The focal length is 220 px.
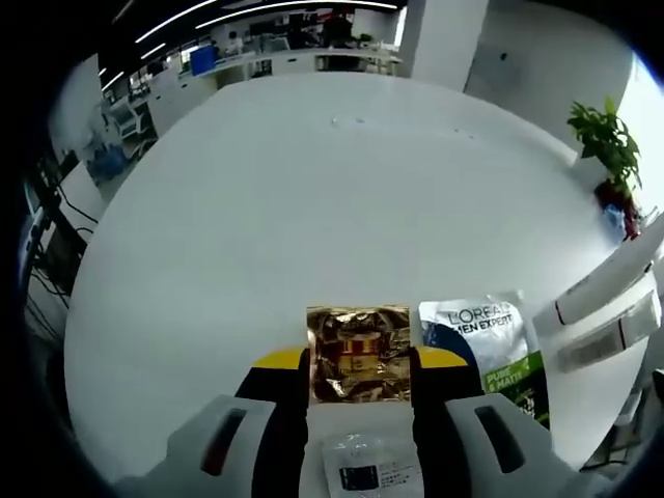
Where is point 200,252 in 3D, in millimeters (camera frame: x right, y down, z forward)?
(-140, -2, 165)

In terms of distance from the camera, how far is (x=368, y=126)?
31.6 cm

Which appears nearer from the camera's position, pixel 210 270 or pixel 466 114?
pixel 210 270

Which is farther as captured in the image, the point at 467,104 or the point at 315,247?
the point at 467,104

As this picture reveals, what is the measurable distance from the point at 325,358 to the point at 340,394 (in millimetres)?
24

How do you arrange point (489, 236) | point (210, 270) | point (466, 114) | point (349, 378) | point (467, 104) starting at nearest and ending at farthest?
point (349, 378)
point (210, 270)
point (489, 236)
point (466, 114)
point (467, 104)

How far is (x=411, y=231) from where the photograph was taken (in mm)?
195

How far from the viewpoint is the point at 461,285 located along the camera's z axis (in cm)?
16.9

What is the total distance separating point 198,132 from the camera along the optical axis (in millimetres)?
308

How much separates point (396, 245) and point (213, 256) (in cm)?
16.2

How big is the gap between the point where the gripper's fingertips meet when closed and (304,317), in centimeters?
3.9

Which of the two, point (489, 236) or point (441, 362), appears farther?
point (489, 236)

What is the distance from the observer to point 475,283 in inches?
6.71

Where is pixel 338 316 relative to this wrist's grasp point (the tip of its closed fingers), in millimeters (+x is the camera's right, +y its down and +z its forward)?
(-7, -14, 2)

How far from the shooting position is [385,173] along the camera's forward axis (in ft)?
0.794

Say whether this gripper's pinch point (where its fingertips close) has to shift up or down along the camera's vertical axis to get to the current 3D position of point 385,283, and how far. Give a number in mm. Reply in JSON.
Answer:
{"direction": "up", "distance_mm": 29}

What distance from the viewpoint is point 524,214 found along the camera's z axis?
238 millimetres

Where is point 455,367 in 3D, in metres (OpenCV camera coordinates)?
(0.042, 0.047, 0.075)

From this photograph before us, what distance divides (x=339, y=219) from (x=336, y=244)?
0.028 meters

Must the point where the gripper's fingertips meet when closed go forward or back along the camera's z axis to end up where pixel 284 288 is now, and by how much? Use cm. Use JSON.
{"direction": "forward", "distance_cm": 3.2}

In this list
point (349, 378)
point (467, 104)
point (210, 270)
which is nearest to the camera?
point (349, 378)

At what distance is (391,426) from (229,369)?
0.376ft

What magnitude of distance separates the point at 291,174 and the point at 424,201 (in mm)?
151

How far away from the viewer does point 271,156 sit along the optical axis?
25.0 centimetres

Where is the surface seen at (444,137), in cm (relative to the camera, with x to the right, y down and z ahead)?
(16.2, -21.1, 32.8)

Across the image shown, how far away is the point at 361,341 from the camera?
0.121 meters

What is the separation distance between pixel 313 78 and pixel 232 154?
53.2cm
